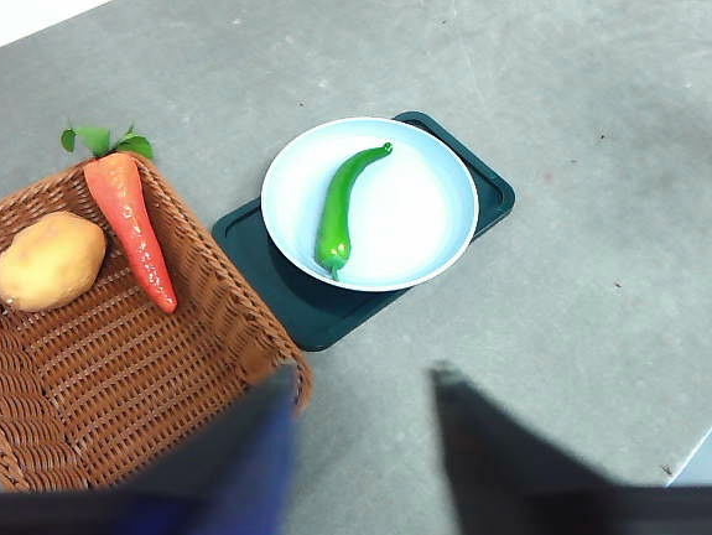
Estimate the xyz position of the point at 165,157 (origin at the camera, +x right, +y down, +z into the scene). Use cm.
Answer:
(-19.5, -11.2, 58.0)

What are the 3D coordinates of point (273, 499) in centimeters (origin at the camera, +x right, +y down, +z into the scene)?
(-1.6, 4.4, 10.7)

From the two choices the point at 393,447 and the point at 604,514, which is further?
the point at 393,447

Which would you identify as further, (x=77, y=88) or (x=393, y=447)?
(x=77, y=88)

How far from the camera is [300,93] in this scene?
0.637 metres

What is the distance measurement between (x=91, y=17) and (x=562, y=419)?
691mm

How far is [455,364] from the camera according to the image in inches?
18.49

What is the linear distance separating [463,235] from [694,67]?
40.9 centimetres

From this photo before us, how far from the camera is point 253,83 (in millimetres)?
643

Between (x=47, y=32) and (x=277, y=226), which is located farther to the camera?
(x=47, y=32)

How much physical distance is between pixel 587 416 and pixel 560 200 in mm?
222

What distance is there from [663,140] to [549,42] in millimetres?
188

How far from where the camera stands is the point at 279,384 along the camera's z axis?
0.116 metres

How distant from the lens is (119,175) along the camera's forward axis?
1.526 ft

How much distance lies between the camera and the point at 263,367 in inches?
16.69

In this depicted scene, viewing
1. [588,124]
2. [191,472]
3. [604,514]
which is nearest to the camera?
[604,514]

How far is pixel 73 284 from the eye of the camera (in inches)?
17.51

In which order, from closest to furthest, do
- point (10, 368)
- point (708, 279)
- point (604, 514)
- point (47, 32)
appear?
point (604, 514), point (10, 368), point (708, 279), point (47, 32)

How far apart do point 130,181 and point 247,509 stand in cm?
42.8

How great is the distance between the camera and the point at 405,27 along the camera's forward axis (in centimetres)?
70.1

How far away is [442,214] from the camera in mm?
548

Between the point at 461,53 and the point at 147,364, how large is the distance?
0.500m

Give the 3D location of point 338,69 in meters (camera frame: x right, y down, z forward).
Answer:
(-0.020, -0.231, 0.659)
